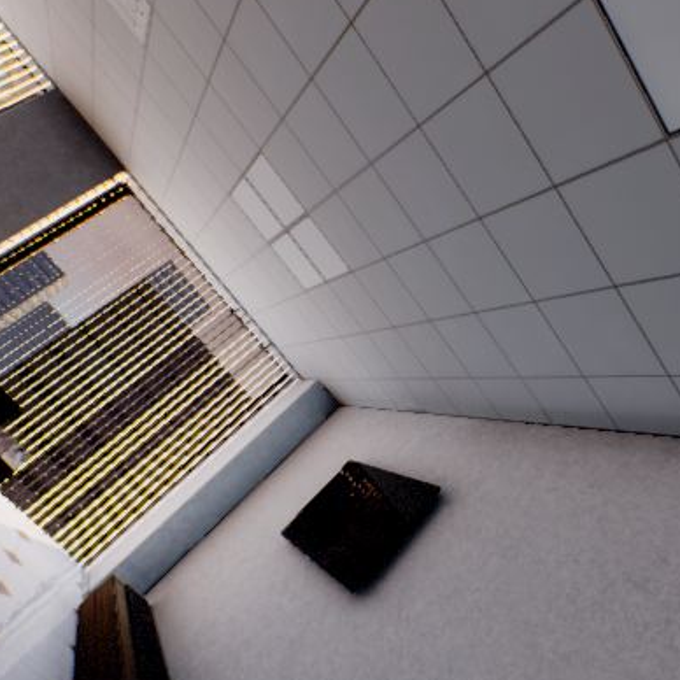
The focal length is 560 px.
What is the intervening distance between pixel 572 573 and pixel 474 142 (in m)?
1.91

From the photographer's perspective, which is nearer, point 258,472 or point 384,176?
point 384,176

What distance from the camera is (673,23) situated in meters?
1.46

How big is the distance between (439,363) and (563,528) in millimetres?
1577

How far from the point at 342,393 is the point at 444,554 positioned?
3192 mm

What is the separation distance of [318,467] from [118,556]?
86.8 inches

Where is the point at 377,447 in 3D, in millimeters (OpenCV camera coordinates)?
(353, 937, 4860)

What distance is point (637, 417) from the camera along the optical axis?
2.68 meters

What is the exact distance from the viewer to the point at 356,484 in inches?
171

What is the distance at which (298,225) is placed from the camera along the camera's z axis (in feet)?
13.5

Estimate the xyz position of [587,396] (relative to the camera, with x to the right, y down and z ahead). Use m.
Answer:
(1.35, 0.31, 2.88)

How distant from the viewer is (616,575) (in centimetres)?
218

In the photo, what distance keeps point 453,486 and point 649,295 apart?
6.22ft

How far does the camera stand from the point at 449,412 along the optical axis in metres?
4.38

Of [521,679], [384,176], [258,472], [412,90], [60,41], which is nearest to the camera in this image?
[521,679]

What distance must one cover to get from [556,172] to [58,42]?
495 cm

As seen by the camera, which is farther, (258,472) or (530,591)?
(258,472)

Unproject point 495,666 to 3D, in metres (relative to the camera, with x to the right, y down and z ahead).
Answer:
(0.65, 1.35, 2.25)

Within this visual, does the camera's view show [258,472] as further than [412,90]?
Yes

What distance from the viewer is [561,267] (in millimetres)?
2396

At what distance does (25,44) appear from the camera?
6.02 meters

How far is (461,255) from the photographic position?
114 inches

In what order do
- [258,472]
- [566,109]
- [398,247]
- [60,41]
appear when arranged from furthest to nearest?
[258,472] > [60,41] > [398,247] > [566,109]
